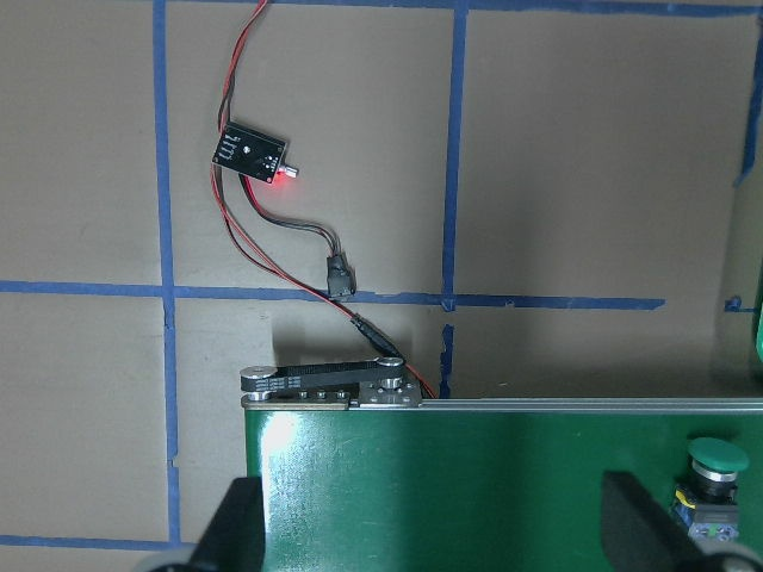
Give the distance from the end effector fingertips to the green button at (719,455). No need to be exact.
35 cm
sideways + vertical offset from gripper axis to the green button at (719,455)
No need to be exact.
right: 24 cm, down: 10 cm
